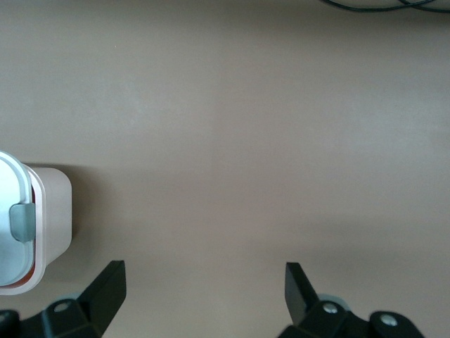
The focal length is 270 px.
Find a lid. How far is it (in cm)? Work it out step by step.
Location: (17, 211)
Endpoints: (17, 160), (17, 280)
Apparent size = 280 - 160 = 120 px
Actual size: about 19.7 cm
Distance from the camera = focal length * actual size / apparent size = 270 * 19.7 / 120 = 44.3 cm
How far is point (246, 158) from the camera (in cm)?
59.1
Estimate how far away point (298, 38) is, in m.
0.57
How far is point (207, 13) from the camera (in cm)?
57.0
